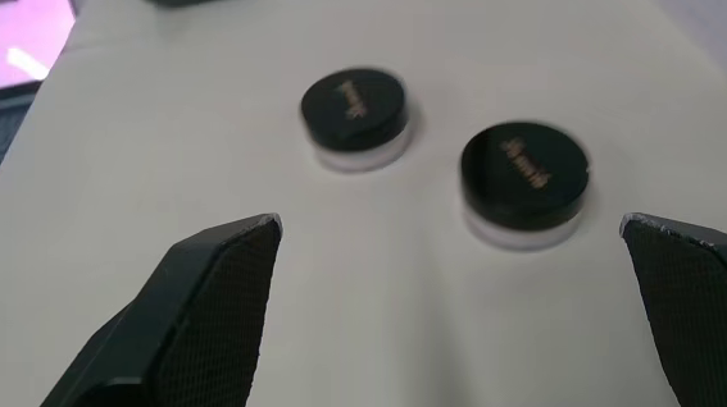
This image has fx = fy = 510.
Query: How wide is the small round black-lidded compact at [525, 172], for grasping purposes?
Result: My estimate is 48 mm.
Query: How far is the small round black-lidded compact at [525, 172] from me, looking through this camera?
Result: Maybe 202 mm.
